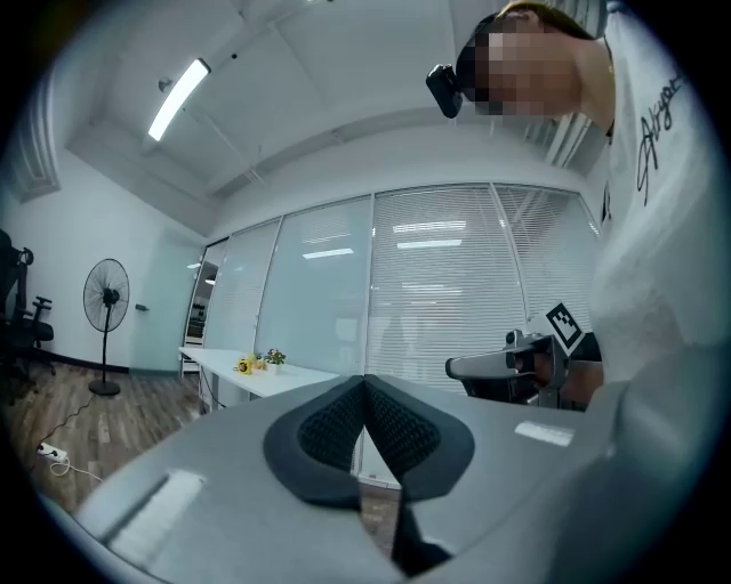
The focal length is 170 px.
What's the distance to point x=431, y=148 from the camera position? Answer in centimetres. 149.2 centimetres.
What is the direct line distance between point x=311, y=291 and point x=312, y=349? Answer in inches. 18.8 inches.
